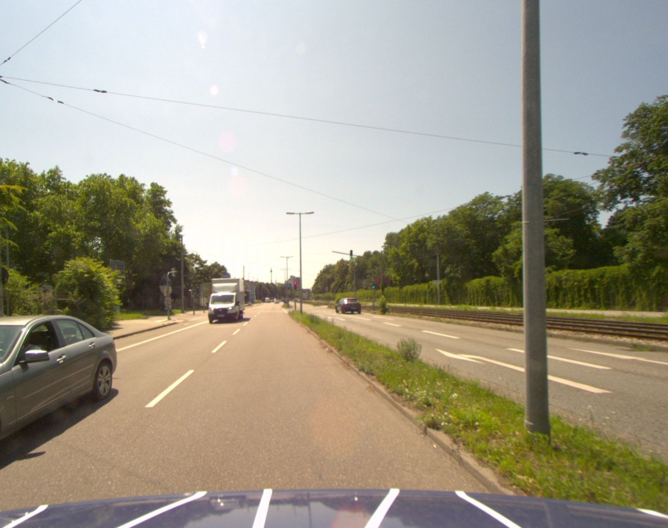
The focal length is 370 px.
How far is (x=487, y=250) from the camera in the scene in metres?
51.8

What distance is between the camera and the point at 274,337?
15288mm

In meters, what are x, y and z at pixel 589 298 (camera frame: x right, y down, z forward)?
(17.62, 2.72, 30.32)

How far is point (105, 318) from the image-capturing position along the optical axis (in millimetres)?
18932

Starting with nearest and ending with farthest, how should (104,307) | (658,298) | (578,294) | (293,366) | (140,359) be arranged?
(293,366)
(140,359)
(104,307)
(658,298)
(578,294)

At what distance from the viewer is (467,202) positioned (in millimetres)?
55147

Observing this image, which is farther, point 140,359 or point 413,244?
point 413,244

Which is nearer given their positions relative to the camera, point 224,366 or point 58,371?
point 58,371

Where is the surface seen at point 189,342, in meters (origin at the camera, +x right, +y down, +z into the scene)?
(-6.04, 3.23, 14.48)

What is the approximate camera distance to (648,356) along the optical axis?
35.6 ft

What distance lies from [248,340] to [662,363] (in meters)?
12.0

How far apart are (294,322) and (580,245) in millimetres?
35138

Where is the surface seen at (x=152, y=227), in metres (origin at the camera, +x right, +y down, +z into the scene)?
(-25.00, -5.02, 48.02)

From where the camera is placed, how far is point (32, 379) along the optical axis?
146 inches

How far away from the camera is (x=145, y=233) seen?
4804cm

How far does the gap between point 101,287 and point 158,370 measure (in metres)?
14.9

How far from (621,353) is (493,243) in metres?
41.9

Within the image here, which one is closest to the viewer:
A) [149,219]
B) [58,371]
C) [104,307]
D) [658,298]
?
[58,371]

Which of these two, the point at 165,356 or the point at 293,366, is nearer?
the point at 293,366

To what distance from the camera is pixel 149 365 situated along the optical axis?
9306 millimetres

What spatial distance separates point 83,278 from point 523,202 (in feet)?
66.0

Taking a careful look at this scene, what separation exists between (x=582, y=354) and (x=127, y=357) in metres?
12.8

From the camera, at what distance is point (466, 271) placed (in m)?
49.4
